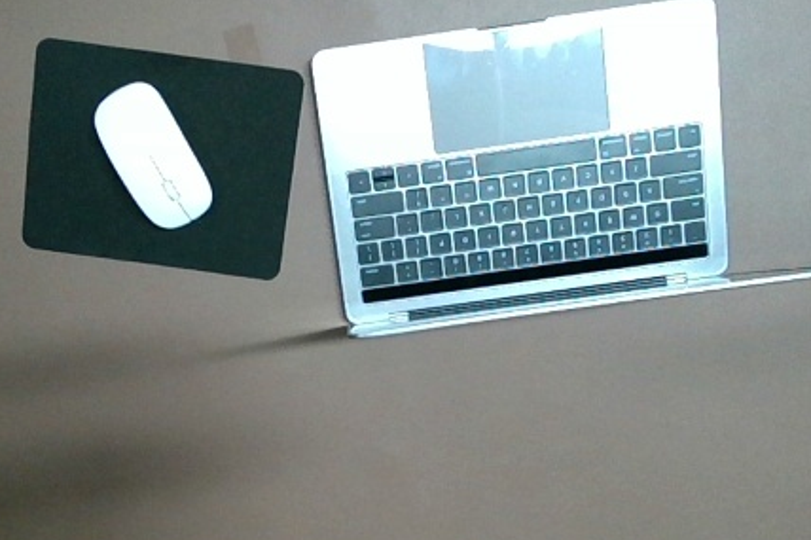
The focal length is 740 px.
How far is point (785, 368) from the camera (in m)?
0.588
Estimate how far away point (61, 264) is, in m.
0.584
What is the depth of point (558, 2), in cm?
54.6
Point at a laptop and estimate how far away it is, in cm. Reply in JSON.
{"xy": [520, 169], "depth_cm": 56.0}
